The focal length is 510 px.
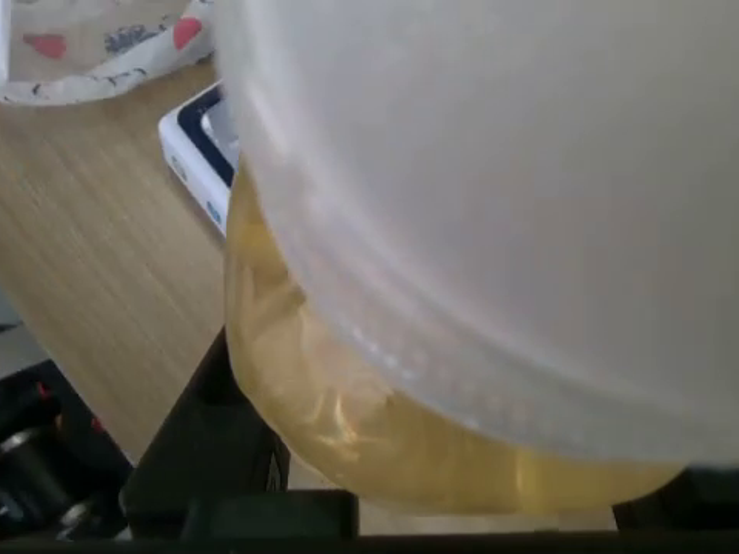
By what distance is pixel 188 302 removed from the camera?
388 mm

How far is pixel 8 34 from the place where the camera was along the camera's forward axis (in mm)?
351

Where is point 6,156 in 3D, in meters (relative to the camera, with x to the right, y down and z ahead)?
(-0.287, -0.096, 0.403)

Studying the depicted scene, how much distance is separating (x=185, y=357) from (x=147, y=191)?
0.141m

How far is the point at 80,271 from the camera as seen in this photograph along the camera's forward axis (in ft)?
1.255

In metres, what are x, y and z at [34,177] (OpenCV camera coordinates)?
(-0.264, -0.078, 0.401)

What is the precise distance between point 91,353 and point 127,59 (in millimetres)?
229

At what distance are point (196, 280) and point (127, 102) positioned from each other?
0.568 feet

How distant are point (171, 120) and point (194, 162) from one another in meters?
0.037

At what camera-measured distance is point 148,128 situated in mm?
428

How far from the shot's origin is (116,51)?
1.414 feet

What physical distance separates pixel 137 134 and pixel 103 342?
0.176 metres

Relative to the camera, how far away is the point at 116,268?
38.7cm

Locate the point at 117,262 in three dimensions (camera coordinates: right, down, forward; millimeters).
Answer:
(-193, -11, 389)

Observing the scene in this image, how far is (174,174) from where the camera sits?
0.418 meters

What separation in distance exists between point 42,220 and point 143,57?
0.149 meters

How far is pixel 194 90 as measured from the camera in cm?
44.4

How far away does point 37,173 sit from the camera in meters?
0.402
